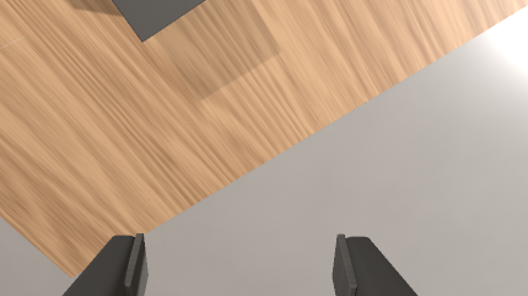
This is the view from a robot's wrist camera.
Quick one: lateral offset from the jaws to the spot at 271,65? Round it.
2 centimeters right

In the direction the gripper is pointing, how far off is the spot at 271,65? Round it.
Roughly 29 centimeters

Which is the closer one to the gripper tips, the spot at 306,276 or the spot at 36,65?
The spot at 36,65

